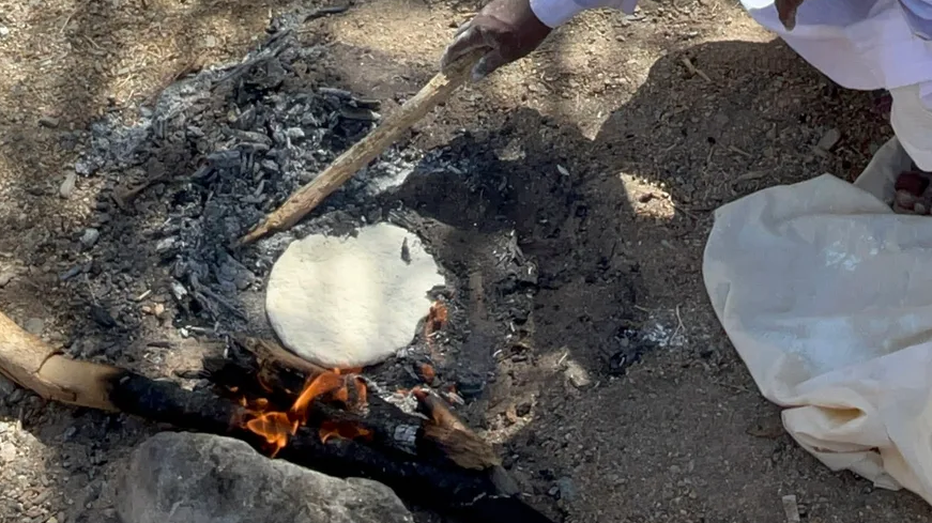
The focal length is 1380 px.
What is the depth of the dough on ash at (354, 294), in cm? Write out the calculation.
Opposite edges: (266, 284), (443, 284)
True span ≈ 32.4 cm
Apparent span = 443 − 266 = 177 px
Distance = focal length × true span / apparent span = 1380 × 32.4 / 177 = 252.6 cm
